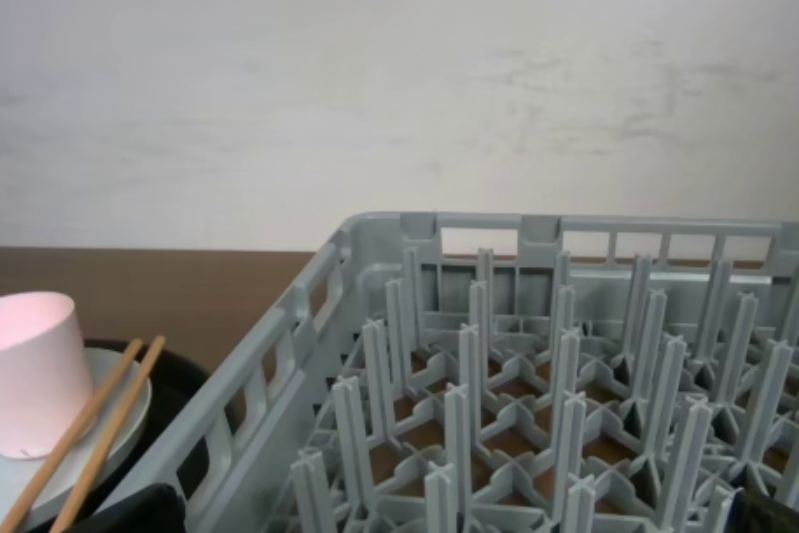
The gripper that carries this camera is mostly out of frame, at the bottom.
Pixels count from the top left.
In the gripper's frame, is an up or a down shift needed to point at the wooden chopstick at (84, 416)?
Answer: Move the gripper down.
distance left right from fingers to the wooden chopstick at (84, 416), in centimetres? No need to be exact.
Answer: It comes to 22 centimetres left.
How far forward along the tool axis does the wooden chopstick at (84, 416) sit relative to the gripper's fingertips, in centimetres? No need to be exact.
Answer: Looks like 21 centimetres.
